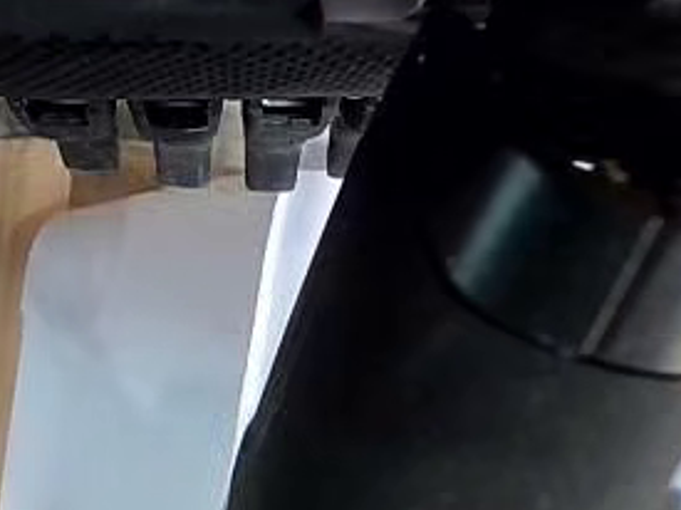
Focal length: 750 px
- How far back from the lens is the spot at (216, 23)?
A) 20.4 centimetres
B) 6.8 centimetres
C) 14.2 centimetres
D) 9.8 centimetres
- B)
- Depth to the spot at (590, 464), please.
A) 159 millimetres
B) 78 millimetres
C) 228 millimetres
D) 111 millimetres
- B)
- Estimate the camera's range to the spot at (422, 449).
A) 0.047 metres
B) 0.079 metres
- B)
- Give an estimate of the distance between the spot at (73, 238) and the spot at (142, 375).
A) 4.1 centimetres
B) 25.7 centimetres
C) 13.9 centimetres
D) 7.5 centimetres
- C)
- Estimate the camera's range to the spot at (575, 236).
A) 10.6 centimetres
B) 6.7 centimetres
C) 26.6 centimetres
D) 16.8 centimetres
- B)
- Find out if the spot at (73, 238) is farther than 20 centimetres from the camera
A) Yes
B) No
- A)
